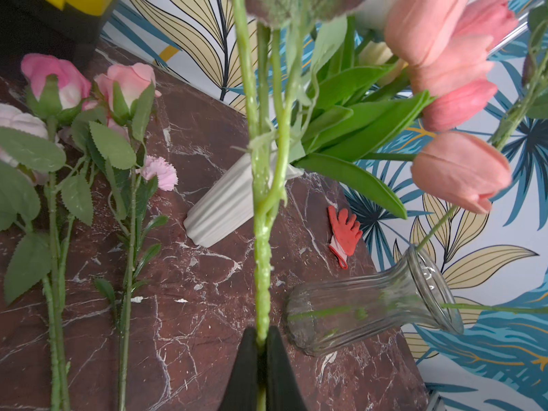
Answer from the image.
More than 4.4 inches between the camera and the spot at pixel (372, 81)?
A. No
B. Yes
B.
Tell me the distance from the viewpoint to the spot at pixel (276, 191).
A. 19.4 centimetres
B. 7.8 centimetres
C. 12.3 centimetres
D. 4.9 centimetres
B.
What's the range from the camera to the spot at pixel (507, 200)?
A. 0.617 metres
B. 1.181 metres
A.
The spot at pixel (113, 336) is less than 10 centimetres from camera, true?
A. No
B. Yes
A.
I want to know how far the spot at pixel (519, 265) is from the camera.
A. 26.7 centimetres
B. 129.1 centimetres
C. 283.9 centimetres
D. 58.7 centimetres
D.
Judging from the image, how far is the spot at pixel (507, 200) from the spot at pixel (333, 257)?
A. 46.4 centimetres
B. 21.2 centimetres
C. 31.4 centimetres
A.
